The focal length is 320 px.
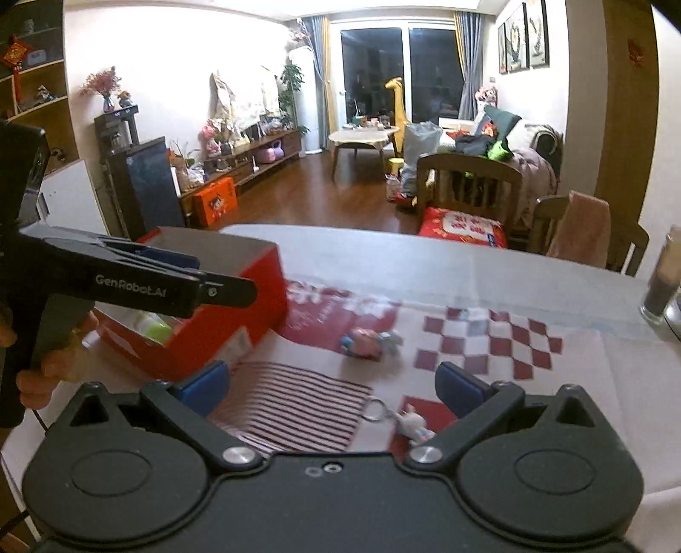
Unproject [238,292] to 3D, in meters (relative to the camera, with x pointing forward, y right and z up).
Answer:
(0.201, -0.062, 0.000)

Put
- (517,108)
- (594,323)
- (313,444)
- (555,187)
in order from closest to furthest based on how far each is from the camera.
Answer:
1. (313,444)
2. (594,323)
3. (555,187)
4. (517,108)

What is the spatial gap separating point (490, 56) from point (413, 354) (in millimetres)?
4595

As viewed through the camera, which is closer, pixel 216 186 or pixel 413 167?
pixel 413 167

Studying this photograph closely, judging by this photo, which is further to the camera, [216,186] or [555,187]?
[216,186]

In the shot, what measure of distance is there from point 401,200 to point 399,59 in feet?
9.501

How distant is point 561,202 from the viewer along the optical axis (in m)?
0.753

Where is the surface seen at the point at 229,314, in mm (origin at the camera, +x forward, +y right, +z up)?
(349, -118, -25)

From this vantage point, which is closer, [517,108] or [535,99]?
[535,99]

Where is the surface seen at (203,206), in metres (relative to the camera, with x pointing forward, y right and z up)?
(2.466, -1.099, 0.722)

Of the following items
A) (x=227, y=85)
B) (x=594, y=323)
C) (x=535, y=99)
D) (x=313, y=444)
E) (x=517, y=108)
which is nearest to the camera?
(x=313, y=444)

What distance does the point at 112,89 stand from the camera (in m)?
1.524

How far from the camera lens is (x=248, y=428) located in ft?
1.009

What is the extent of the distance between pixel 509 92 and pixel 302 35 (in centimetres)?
297.1

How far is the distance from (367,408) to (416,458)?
28.2 centimetres

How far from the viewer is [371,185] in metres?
3.129

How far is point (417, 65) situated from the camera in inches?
142.45

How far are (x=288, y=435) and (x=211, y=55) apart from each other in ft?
11.920

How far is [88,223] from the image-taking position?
153.6 cm

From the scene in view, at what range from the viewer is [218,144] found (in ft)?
9.505

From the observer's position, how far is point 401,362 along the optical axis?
1.217 ft

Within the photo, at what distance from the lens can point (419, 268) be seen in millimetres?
530

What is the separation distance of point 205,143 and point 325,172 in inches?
57.58
